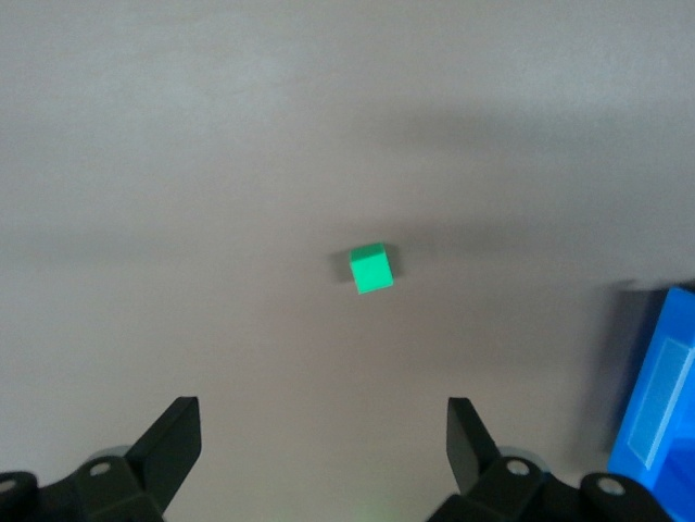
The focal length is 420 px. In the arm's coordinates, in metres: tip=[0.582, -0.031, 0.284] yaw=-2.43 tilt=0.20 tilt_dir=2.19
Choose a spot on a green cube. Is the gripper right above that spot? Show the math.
Green cube: pixel (370, 266)
Going straight down, the gripper lands at: (345, 249)
Error right in the image ≈ 0.026 m
Error up in the image ≈ -0.012 m
Image right, in the arm's axes = (cos(yaw), sin(yaw)) = (cos(-2.43), sin(-2.43)) = (-0.757, -0.653)
Image up, in the arm's axes = (-sin(yaw), cos(yaw)) = (0.653, -0.757)
Move = error right × image right + error up × image up = 0.026 × (-0.757, -0.653) + (-0.012) × (0.653, -0.757) = (-0.028, -0.008) m
New position = tip + move = (0.582, -0.031) + (-0.028, -0.008) = (0.554, -0.039) m
Length of the move = √((-0.028)² + (-0.008)²) = 0.029 m
Lined up (within 0.02 m)? 0.029 ≥ 0.02, so no
